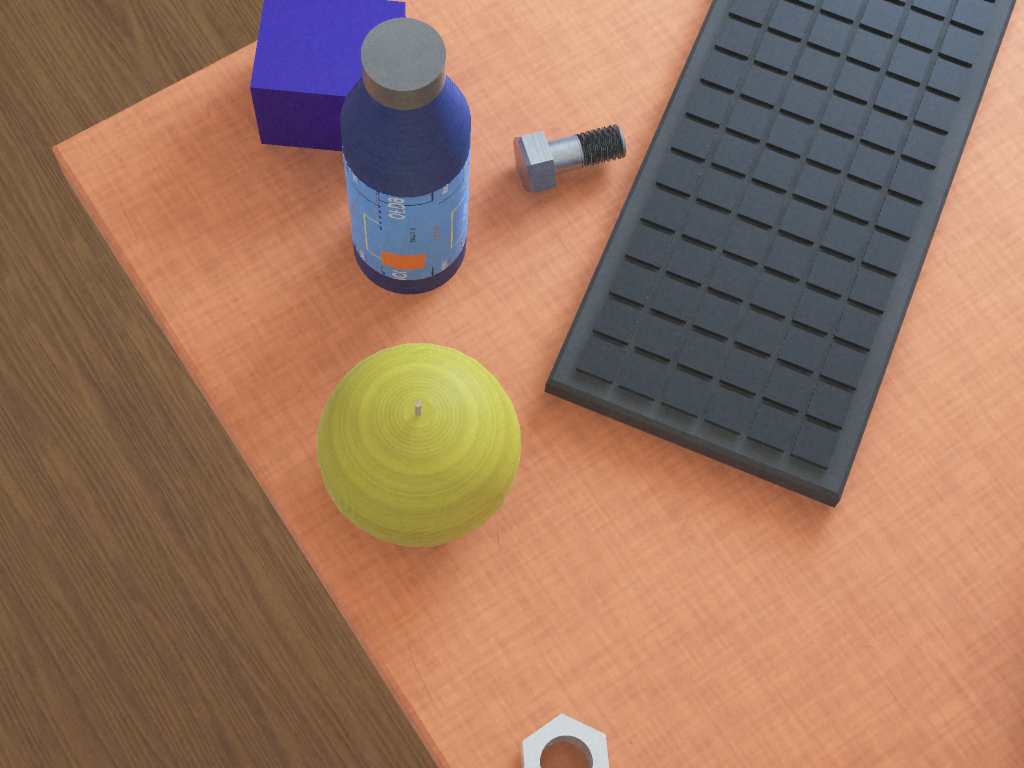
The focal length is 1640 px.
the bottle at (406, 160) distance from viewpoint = 60 cm.
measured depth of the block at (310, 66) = 69 cm.
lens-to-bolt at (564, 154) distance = 71 cm.
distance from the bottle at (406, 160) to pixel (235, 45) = 98 cm.
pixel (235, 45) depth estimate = 153 cm.
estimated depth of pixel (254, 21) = 154 cm.
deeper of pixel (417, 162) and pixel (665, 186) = Pixel (665, 186).
